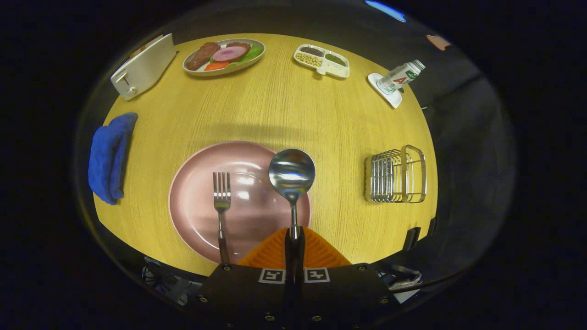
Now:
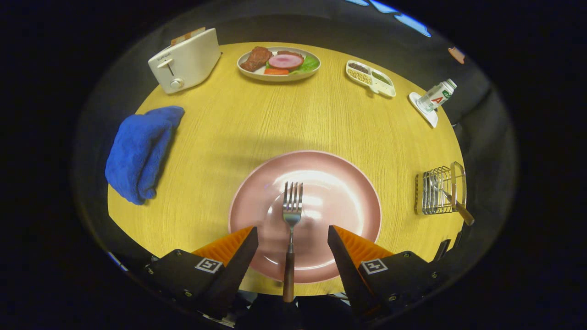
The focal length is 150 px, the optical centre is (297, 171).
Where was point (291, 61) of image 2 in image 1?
[234, 53]
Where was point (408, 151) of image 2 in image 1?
[357, 133]
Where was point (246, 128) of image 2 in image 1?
[184, 124]
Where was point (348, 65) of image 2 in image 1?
[300, 49]
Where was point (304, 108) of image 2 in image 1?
[238, 98]
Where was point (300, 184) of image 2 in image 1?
[226, 173]
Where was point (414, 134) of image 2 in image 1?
[367, 116]
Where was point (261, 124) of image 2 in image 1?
[196, 119]
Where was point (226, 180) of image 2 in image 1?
[169, 175]
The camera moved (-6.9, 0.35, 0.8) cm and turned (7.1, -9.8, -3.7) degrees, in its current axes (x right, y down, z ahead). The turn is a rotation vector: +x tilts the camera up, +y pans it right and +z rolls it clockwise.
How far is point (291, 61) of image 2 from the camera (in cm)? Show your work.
Same point in image 1: (234, 53)
Lens distortion: too large to triangulate
Estimated depth ≈ 26.3 cm
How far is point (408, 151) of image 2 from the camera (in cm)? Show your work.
Same point in image 1: (357, 133)
Lens distortion: too large to triangulate
Estimated depth ≈ 26.5 cm
